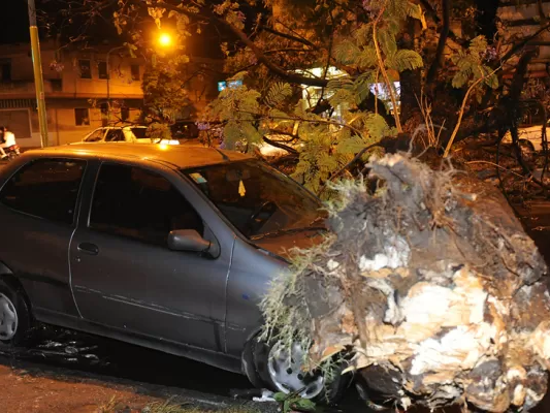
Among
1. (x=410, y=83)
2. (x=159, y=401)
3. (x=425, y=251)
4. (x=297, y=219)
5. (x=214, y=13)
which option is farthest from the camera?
(x=214, y=13)

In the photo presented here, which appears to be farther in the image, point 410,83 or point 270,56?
point 270,56

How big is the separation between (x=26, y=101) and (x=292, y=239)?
41.2 m

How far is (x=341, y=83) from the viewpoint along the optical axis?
231 inches

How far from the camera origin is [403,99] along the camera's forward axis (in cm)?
720

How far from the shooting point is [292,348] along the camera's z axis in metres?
3.85

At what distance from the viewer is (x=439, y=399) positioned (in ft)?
8.32

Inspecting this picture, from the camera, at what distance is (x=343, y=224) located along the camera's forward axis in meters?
2.55

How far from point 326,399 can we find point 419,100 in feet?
13.6

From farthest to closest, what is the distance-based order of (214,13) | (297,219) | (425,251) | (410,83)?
(214,13) > (410,83) > (297,219) > (425,251)

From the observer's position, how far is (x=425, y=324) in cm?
228

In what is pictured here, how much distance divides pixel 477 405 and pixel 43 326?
4.28 metres

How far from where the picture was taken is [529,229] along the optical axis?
375 inches

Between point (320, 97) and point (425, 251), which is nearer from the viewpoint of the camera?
point (425, 251)

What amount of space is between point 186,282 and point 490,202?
223 cm

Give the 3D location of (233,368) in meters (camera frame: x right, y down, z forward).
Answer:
(-0.29, 1.12, 4.11)

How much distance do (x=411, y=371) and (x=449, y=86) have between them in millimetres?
5918

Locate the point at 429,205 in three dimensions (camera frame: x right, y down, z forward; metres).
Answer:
(0.62, 0.00, 2.39)

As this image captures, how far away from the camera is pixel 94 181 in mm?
4790

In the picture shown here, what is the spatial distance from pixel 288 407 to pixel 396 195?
192 cm

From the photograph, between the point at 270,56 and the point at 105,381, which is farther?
the point at 270,56

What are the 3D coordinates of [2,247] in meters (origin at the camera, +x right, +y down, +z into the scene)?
(-2.37, 0.35, 5.13)

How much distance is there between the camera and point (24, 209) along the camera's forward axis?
16.8ft
